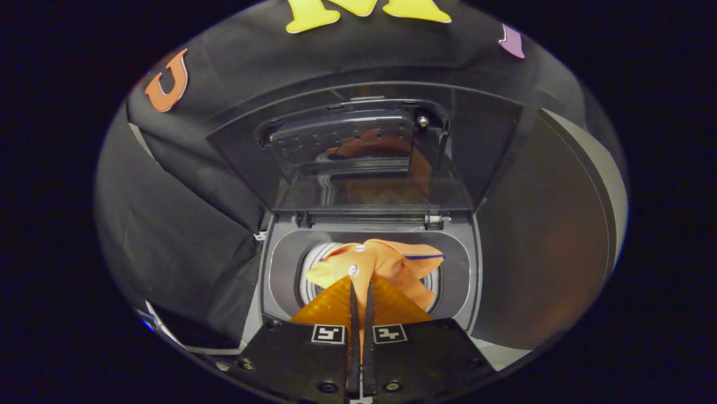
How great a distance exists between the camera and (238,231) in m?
0.93

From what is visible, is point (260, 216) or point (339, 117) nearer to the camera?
point (339, 117)

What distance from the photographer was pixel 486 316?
0.550 ft

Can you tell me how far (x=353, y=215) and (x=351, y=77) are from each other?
0.38 meters

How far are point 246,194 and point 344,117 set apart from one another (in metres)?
0.95

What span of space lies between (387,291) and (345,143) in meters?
0.15

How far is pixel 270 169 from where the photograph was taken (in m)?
0.21

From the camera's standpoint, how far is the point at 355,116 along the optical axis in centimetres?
14.2

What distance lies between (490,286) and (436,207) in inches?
6.77

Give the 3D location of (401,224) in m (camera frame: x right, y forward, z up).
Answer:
(0.054, 0.254, -0.035)

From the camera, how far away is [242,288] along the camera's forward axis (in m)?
0.97

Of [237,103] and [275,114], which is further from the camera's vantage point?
[237,103]

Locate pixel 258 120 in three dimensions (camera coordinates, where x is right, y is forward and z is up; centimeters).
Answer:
(-10.9, 14.4, 9.9)

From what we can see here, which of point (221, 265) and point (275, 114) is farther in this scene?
point (221, 265)

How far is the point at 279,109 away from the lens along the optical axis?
0.445ft

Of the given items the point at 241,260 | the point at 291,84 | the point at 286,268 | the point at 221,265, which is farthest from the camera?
the point at 241,260

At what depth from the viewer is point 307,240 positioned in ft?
0.96

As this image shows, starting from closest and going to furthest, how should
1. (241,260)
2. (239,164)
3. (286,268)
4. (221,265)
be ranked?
(239,164) < (286,268) < (221,265) < (241,260)

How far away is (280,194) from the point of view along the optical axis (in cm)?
25.2

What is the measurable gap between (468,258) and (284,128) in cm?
28.0

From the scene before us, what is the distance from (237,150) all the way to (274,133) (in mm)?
67

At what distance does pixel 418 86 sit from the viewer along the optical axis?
0.365 ft

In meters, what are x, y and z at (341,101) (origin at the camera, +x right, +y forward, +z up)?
(-0.019, 0.131, 0.100)
